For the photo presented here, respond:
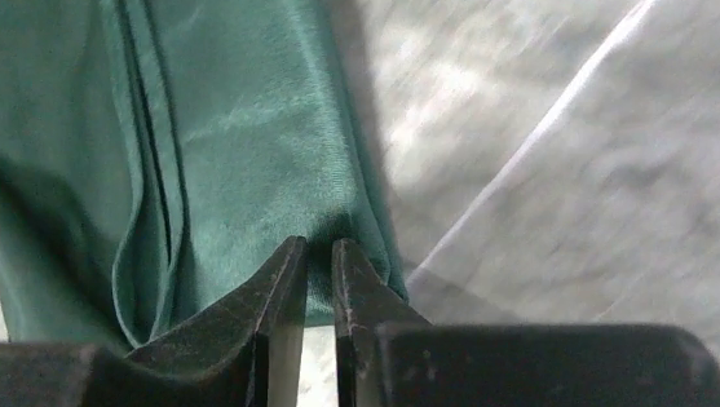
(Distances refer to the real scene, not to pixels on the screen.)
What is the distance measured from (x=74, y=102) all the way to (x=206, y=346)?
148mm

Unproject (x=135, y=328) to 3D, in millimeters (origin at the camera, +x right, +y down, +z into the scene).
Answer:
(-77, 43, 192)

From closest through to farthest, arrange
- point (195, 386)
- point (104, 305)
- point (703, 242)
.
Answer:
point (195, 386) → point (703, 242) → point (104, 305)

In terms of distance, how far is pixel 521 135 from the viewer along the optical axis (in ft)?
0.426

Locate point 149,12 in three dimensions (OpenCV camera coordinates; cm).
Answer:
(-6.6, -6.0, 17.0)

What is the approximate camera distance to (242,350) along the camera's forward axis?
74 millimetres

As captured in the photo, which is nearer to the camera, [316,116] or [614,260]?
[614,260]

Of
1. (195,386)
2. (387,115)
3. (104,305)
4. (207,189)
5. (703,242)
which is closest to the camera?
(195,386)

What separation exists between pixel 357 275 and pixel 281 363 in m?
0.028

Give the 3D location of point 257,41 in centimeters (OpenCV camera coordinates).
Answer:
(-2.9, -4.5, 15.3)

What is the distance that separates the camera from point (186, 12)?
16.4 centimetres

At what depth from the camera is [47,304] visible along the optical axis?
0.661ft

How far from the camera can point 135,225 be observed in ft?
0.599

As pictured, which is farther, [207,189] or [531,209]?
[207,189]

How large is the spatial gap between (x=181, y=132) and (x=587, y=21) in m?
0.117

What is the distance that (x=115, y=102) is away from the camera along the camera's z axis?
7.07 inches

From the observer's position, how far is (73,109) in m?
0.191

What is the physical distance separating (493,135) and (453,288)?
4.0 centimetres

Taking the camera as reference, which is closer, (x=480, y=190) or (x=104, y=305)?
(x=480, y=190)

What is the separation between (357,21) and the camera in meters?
0.142

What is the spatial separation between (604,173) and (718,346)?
1.69 inches

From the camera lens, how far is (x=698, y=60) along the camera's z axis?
112mm
